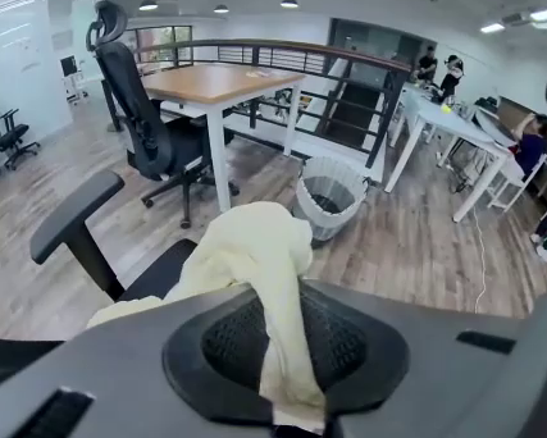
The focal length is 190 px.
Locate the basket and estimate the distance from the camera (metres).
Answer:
(329, 197), 1.203 metres

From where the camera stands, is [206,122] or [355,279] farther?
[355,279]

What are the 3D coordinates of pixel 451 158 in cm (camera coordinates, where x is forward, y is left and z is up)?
(215.8, -267.7, 82.6)

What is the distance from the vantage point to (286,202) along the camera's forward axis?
1.347 metres

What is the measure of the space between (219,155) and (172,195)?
62.4cm

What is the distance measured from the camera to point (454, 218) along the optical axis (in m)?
1.312

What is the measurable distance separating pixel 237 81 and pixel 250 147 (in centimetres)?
92.9

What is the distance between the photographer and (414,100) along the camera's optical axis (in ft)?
3.937

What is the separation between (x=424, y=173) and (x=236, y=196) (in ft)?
6.705

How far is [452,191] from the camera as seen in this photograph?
161.9 cm

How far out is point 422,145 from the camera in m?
2.368

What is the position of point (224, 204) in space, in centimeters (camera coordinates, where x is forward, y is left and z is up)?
(116.7, 30.0, 8.7)

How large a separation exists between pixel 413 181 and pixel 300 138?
124.4cm

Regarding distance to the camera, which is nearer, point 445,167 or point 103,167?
point 103,167

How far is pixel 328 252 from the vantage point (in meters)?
1.094

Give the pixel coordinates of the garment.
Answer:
(255, 252)

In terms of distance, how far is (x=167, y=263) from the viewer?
0.496m

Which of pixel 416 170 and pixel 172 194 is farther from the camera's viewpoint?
pixel 416 170

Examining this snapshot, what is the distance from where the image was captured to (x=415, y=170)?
181.4 cm
